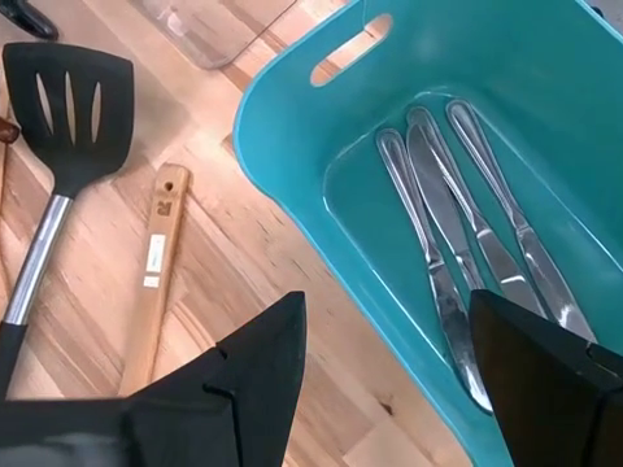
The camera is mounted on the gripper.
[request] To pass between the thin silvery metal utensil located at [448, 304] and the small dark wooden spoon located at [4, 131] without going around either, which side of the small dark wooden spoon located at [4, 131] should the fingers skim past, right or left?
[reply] Right.
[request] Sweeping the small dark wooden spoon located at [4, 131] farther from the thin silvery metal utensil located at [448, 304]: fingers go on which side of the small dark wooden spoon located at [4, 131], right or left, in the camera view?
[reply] Right.
